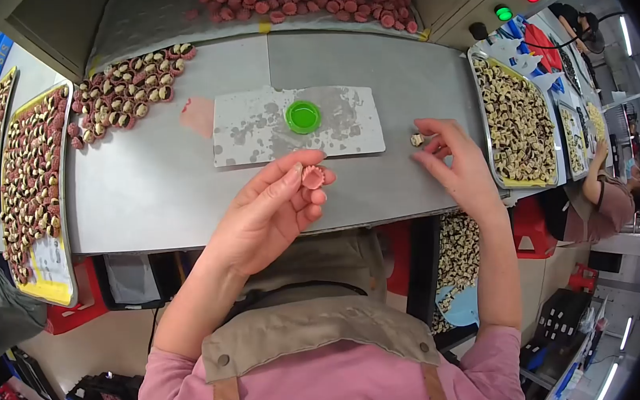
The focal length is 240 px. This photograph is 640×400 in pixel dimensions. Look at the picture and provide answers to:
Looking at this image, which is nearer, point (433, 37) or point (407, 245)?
point (433, 37)

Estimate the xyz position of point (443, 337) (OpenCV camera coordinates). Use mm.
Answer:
(451, 487, 681)

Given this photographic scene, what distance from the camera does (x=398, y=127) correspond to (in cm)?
29.7

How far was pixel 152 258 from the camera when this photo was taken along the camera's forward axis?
1.895ft

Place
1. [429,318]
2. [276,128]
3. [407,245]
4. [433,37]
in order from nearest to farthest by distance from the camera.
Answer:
1. [276,128]
2. [433,37]
3. [429,318]
4. [407,245]

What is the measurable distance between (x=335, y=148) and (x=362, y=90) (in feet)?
0.282

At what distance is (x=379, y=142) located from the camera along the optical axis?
0.274 meters

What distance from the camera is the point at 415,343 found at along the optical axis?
201 millimetres

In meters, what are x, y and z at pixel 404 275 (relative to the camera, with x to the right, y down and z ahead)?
(0.263, 0.231, 0.691)

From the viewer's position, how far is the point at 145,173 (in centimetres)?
23.1

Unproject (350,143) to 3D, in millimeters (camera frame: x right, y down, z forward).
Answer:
(35, -64, 269)

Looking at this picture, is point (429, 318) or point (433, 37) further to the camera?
point (429, 318)

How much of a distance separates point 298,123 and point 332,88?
2.56 inches

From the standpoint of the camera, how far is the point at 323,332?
183 millimetres

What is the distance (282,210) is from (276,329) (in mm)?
117

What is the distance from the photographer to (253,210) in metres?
0.197

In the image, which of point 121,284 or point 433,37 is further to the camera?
point 121,284

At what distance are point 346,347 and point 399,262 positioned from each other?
56.7cm

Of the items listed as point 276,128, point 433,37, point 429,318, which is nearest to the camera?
point 276,128

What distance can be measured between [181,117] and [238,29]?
0.449 ft

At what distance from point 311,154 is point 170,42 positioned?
0.825 ft

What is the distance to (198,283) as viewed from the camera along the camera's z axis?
21.9 cm

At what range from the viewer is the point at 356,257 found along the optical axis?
16.43 inches
